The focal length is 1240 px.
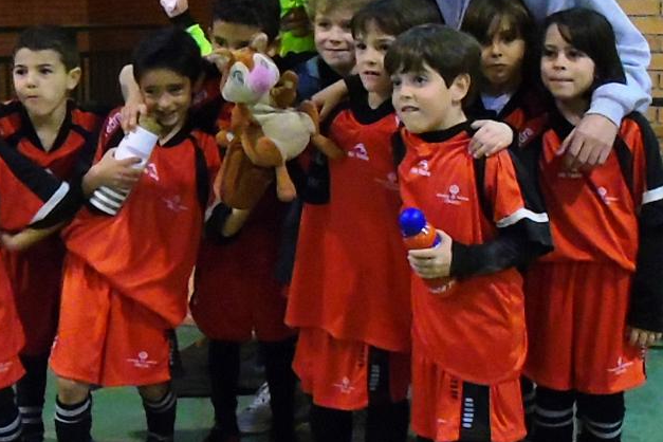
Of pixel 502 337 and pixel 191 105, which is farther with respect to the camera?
pixel 191 105

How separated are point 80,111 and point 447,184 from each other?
1.52 meters

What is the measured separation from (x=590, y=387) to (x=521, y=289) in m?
0.48

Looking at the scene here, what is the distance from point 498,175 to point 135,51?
1.30 m

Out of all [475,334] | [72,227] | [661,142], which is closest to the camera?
[475,334]

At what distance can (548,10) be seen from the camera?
3653 millimetres

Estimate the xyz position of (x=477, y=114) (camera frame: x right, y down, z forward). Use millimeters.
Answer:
(412, -300, 3493)

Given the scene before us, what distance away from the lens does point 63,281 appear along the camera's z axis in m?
4.02

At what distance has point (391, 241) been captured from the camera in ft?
12.0

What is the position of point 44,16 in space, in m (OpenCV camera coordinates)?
(-3.90, -2.79, 17.05)

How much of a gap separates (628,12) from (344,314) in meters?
2.88

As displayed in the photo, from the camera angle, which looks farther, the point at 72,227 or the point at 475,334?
the point at 72,227

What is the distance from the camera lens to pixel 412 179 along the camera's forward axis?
3.32 meters

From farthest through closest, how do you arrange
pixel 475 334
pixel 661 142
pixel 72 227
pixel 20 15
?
1. pixel 20 15
2. pixel 661 142
3. pixel 72 227
4. pixel 475 334

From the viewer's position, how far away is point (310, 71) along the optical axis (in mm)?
3866

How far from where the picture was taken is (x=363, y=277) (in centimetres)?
369

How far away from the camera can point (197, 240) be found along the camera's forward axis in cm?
407

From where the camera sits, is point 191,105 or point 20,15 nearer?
point 191,105

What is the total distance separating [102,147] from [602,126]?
163 cm

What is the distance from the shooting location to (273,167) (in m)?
3.63

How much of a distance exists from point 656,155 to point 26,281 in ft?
6.84

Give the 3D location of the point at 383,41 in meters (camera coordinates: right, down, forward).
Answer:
(0.14, -0.49, 3.40)

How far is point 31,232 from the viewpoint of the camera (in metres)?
3.94
